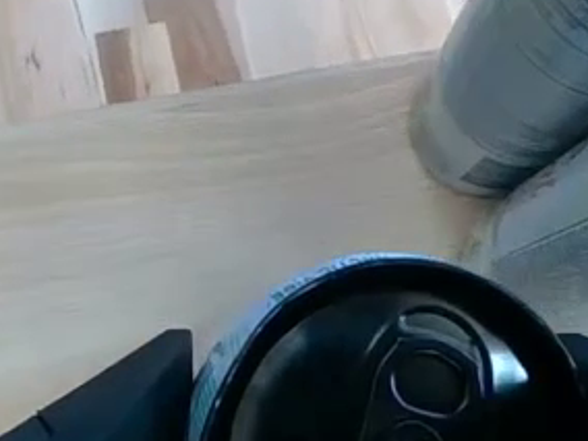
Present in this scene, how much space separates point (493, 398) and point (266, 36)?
37.1 cm

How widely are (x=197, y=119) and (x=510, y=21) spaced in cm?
13.7

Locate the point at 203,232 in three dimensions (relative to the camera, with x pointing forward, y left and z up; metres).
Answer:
(0.253, 0.033, -0.005)

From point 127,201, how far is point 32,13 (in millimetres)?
231

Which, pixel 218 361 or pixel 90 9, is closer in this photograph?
pixel 218 361

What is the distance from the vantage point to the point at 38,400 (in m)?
0.238

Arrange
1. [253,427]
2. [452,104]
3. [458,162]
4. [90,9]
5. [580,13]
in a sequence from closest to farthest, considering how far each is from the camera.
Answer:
[253,427]
[580,13]
[452,104]
[458,162]
[90,9]

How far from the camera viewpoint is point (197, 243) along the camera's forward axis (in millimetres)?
252

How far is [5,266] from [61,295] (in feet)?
0.075

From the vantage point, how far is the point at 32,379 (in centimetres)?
23.9

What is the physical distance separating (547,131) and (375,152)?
89mm

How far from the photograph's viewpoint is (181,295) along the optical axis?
24.8 centimetres

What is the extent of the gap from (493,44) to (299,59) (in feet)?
0.880

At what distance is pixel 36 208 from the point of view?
0.824 ft

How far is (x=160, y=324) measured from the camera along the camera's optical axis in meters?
0.245

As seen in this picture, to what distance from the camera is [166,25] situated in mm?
426

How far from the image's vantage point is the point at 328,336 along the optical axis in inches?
3.44

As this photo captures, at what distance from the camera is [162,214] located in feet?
0.831

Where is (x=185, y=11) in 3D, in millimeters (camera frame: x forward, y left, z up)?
(428, 68, 131)

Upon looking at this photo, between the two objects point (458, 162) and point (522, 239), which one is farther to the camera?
point (458, 162)

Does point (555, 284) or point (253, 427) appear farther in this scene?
point (555, 284)

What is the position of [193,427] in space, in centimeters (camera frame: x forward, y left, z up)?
(9.0, 1.3, -2.8)

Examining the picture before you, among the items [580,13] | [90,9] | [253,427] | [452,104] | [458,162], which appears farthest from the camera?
[90,9]
